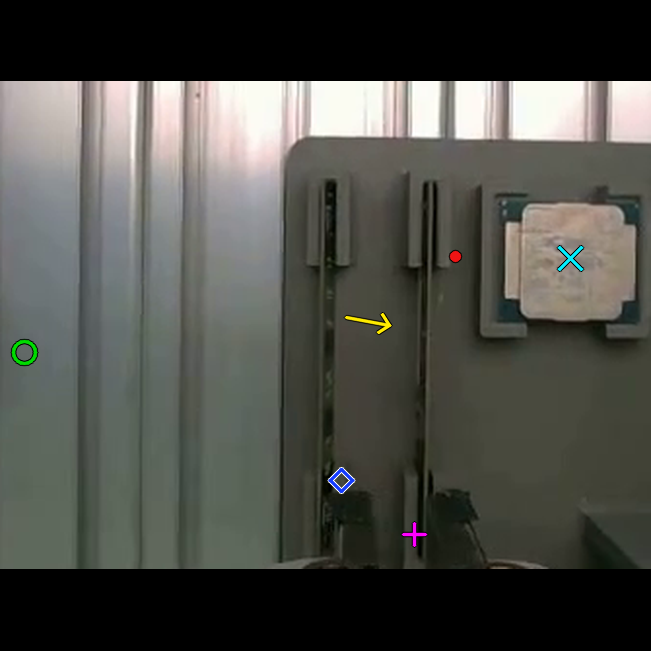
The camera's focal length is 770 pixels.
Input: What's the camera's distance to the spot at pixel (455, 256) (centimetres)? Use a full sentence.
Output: Relative to the camera, the spot at pixel (455, 256) sits at a depth of 29.0 cm.
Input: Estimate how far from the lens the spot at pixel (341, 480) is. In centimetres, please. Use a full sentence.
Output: In camera coordinates, the spot at pixel (341, 480) has a depth of 27.8 cm.
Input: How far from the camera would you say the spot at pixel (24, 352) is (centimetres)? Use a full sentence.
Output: In camera coordinates, the spot at pixel (24, 352) has a depth of 30.3 cm.
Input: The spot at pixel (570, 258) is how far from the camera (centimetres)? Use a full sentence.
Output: The spot at pixel (570, 258) is at a depth of 27.8 cm.
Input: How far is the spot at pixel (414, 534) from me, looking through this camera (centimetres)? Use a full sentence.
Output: The depth at the spot at pixel (414, 534) is 28.4 cm.
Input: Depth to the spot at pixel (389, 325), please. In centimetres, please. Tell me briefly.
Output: The depth of the spot at pixel (389, 325) is 29.4 cm.
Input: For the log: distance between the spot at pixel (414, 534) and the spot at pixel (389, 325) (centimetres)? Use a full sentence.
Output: The estimated distance from the spot at pixel (389, 325) to the spot at pixel (414, 534) is 7.7 cm.
